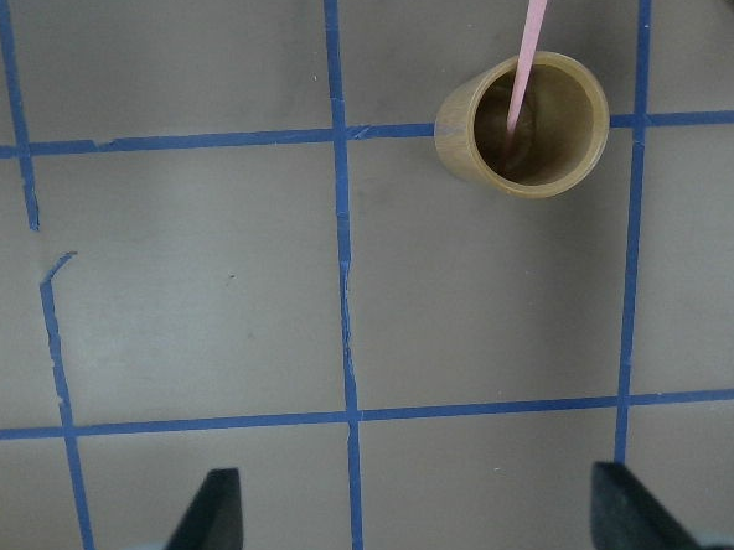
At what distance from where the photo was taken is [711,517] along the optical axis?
0.534 m

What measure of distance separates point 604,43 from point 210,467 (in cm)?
47.8

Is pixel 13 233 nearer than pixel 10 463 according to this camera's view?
Yes

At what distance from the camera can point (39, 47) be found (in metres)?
0.430

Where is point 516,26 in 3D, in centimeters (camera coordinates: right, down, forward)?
(11.3, -18.8, 43.4)

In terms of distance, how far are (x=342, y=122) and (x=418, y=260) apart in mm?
126

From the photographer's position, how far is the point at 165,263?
1.540 feet

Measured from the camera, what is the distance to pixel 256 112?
0.444 m

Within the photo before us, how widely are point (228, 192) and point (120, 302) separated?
0.130 m

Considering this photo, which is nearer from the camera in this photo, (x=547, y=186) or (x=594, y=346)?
(x=547, y=186)

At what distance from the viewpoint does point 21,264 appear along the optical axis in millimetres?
467

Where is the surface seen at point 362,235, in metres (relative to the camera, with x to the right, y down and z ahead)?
(-0.004, -0.032, 0.468)

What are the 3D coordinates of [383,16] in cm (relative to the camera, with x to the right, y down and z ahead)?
(1.3, -19.4, 43.1)

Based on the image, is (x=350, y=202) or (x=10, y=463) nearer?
(x=350, y=202)

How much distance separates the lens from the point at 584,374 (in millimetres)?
500

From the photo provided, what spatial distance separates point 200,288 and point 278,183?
108 millimetres

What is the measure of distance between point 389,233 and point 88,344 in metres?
0.268

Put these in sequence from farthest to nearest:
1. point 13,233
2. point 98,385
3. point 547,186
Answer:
point 98,385 > point 13,233 > point 547,186

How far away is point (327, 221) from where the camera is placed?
464 mm

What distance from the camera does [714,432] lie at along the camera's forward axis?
1.690 ft

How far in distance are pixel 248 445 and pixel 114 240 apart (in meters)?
0.207

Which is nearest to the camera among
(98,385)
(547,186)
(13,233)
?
(547,186)

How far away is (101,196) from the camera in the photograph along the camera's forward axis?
0.456 metres
